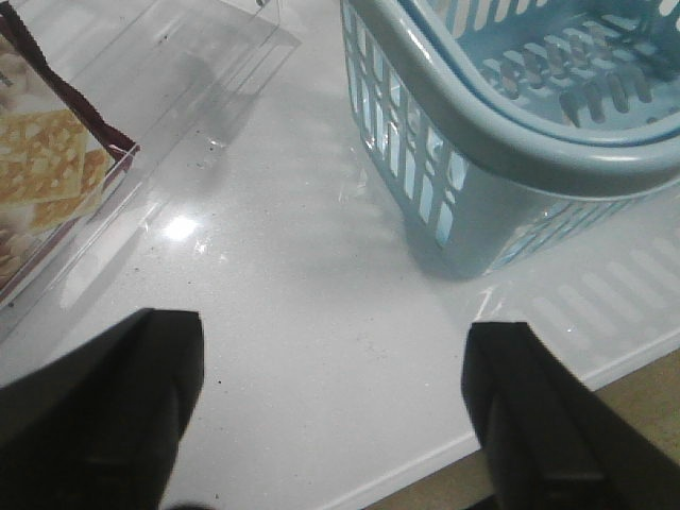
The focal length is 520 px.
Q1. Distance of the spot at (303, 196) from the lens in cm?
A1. about 37.1 centimetres

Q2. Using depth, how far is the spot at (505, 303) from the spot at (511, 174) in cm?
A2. about 18.1 centimetres

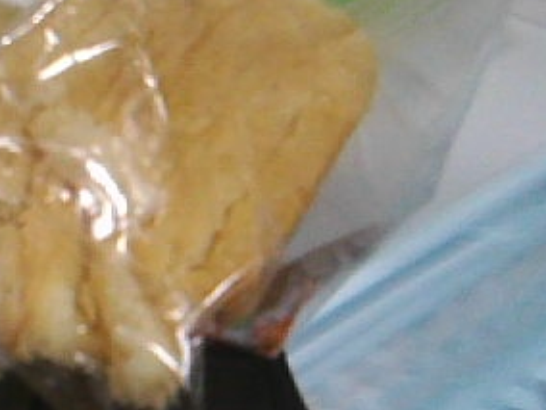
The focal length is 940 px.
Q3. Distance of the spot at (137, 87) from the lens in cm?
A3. about 12.5 centimetres

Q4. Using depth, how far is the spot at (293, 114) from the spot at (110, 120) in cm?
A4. about 2.5 centimetres

